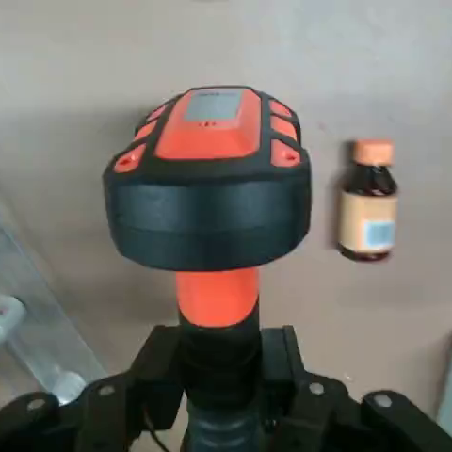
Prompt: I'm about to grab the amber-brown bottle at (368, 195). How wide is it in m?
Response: 0.043m

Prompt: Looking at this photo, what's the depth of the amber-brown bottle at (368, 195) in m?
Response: 0.290m

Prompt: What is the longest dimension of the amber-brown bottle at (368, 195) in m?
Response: 0.100m

